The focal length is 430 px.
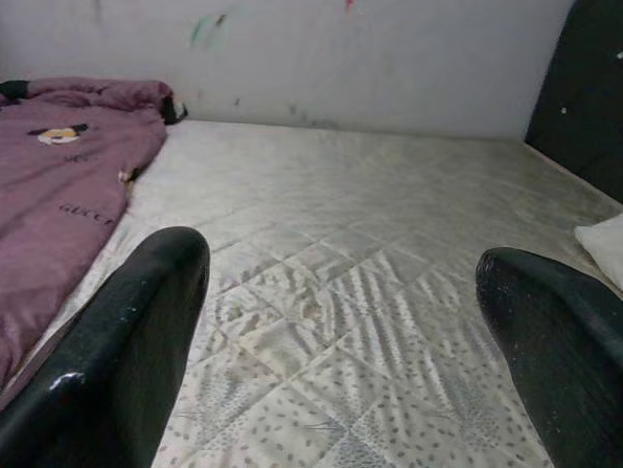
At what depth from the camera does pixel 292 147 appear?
1.232 meters

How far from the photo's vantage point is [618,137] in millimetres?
1103

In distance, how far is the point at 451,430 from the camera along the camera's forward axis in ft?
1.569

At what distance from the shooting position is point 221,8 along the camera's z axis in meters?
1.235

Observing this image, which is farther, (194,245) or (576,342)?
(194,245)

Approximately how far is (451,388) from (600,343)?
51.7 centimetres

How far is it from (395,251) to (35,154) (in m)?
0.819

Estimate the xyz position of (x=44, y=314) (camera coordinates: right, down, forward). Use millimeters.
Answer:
(-350, 105, 560)

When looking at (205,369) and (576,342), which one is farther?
(205,369)

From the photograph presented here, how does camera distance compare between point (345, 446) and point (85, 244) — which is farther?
point (85, 244)

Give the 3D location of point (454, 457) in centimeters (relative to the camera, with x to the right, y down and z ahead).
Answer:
(15.2, 23.8, 45.1)

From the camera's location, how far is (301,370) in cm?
53.6

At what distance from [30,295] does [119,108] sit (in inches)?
32.06

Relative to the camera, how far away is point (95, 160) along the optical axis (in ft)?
3.143

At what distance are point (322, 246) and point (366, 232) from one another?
109 millimetres

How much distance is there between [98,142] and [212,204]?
387mm

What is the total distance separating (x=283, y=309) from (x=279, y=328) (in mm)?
41

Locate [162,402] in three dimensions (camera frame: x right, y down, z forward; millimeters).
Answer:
(-28, 31, 79)

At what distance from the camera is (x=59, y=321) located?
0.568 metres

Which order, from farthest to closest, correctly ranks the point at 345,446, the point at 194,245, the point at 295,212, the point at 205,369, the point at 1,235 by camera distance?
the point at 295,212 → the point at 1,235 → the point at 205,369 → the point at 345,446 → the point at 194,245

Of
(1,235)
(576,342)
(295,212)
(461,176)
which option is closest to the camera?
(576,342)

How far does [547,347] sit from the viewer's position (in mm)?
74

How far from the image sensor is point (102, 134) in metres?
1.089
